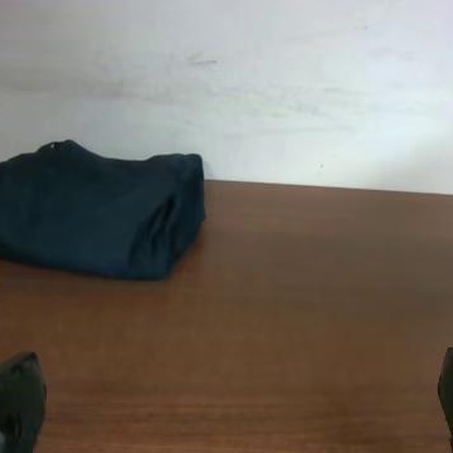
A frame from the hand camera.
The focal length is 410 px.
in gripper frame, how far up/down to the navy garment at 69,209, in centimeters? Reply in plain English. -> The gripper's vertical error to the navy garment at 69,209, expressed in its own frame, is 9.6 centimeters down.
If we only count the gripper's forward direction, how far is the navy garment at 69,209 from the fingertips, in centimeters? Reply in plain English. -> Along the tool axis, the navy garment at 69,209 sits beyond the tool tip by 31.5 centimeters.
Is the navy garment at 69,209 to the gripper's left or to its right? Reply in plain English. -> With the gripper as reference, the navy garment at 69,209 sits to the left.
